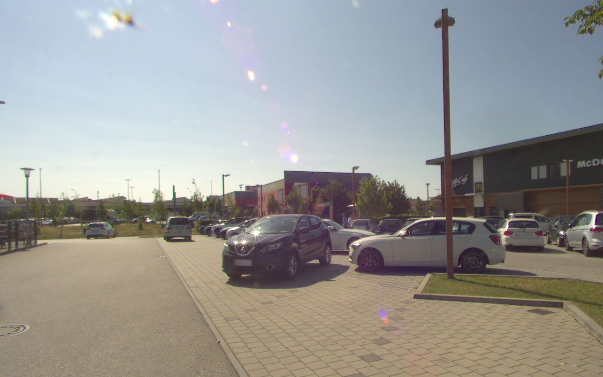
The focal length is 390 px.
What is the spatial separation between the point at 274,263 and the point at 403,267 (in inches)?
164

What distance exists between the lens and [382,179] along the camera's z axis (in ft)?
115

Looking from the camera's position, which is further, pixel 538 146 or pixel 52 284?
pixel 538 146

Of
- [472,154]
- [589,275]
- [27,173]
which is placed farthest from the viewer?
[472,154]

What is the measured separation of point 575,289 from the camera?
22.8 feet

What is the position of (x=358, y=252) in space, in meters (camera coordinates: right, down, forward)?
(1.60, 1.72, 10.57)

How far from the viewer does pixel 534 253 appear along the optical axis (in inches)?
592

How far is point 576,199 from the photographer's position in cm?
3681

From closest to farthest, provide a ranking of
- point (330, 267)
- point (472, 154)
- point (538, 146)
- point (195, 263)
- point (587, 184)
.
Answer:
point (330, 267), point (195, 263), point (587, 184), point (538, 146), point (472, 154)

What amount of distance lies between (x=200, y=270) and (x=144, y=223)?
72.5 m

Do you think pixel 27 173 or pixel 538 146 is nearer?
pixel 27 173

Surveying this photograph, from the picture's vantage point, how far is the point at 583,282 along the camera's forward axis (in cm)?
776

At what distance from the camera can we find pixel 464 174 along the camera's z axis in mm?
50882

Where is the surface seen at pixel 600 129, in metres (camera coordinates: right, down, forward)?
(27.22, -5.23, 33.39)

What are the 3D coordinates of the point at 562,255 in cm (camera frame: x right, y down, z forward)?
(1030, 252, 1433)

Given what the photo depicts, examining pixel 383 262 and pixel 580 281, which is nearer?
pixel 580 281

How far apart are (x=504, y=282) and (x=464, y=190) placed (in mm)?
46392

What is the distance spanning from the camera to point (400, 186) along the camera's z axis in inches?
2292

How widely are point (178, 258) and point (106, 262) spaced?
2609 millimetres

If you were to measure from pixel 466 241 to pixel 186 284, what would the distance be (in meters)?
6.99

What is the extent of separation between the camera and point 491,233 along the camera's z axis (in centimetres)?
949

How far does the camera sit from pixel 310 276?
1007 centimetres

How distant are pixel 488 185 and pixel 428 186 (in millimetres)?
8216
